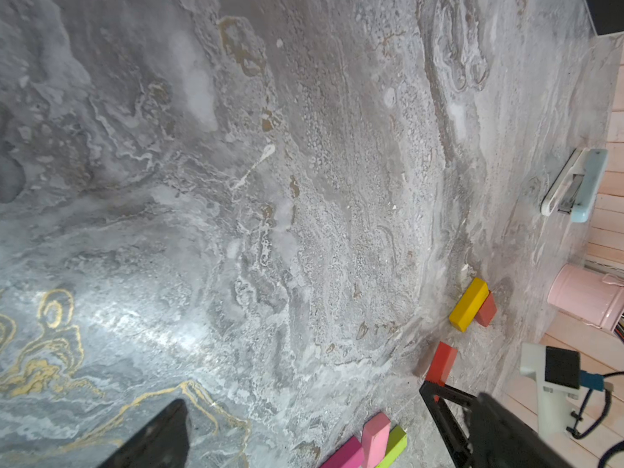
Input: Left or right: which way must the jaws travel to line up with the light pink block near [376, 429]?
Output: right
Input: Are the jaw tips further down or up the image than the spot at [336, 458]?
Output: up
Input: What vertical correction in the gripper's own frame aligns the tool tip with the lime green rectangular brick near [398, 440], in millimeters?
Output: down: 261 millimeters
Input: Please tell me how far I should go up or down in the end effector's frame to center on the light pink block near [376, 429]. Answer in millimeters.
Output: down: 207 millimeters
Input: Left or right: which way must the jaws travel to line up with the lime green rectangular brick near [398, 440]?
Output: right
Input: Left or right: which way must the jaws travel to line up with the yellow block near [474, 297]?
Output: right
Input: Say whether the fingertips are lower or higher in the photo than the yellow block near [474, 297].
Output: lower
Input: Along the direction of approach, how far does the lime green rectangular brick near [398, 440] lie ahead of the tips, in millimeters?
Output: ~145 millimeters
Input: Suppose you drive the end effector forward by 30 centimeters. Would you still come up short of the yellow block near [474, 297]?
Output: no
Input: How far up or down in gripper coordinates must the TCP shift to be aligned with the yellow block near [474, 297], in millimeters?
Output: down: 113 millimeters
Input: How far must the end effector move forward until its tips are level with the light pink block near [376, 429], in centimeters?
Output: ~12.3 centimeters
